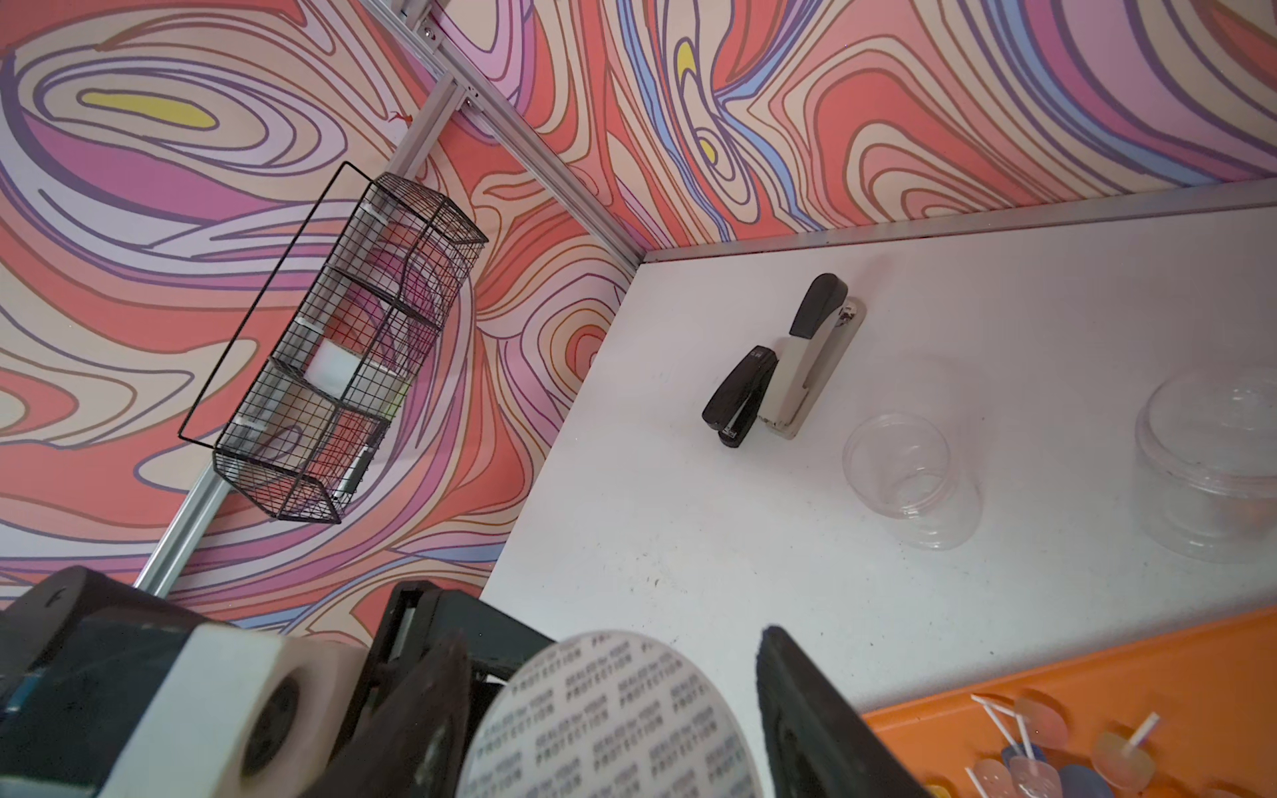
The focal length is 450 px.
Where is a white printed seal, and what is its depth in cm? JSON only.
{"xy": [608, 717], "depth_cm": 8.5}
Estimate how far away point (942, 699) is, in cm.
28.9
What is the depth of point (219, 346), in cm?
52.5
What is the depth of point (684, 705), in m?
0.088
